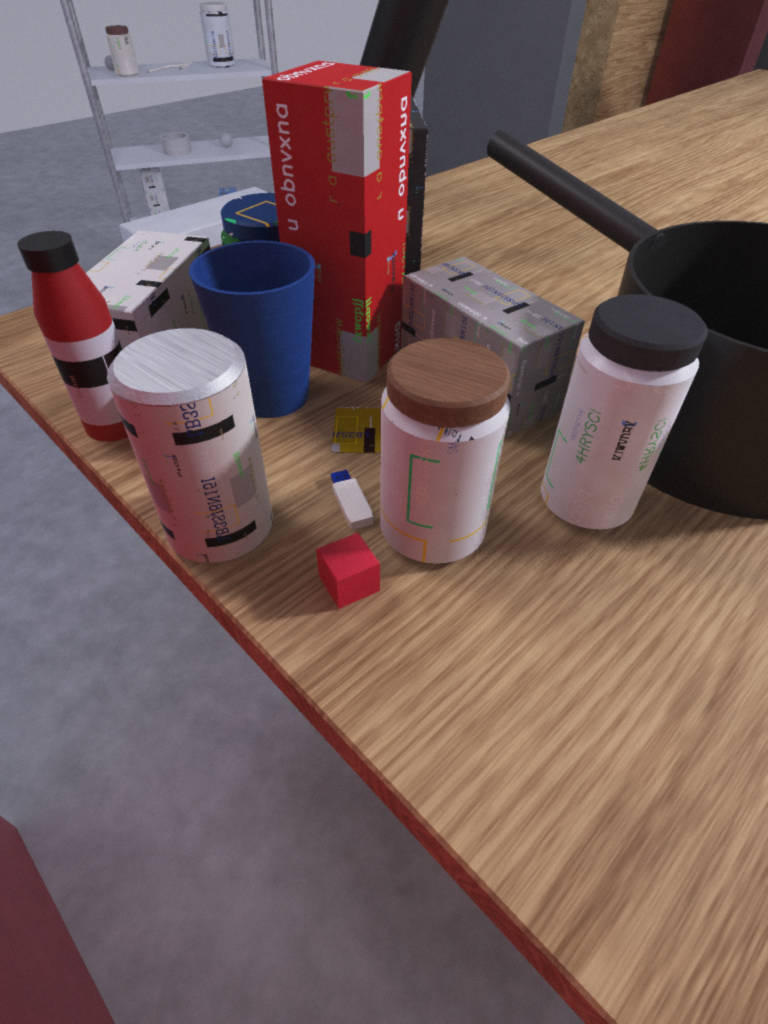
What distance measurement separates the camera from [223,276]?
17.09 inches

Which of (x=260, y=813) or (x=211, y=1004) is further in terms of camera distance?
(x=260, y=813)

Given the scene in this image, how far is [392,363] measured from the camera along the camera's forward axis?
0.980 ft

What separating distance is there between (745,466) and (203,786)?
0.996m

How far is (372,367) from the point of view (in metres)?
0.492

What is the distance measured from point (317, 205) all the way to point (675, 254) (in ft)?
0.882

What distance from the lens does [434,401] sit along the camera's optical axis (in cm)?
27.7

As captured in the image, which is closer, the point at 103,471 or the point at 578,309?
the point at 103,471

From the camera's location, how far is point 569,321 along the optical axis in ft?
1.353

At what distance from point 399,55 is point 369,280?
232 millimetres

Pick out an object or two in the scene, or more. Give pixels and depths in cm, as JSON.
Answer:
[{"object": "box", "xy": [345, 202], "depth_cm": 39.8}, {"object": "cube", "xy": [348, 570], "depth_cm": 32.4}]

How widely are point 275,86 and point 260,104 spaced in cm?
488.1

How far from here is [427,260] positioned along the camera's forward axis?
66.0cm

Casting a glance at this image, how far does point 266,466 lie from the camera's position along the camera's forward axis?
42.1 cm

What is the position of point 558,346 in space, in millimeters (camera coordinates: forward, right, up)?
(414, 121, 114)

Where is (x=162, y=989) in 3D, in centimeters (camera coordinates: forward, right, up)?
(84.6, -31.3, -67.5)

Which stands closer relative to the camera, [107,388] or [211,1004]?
[107,388]

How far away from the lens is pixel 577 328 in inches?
16.31
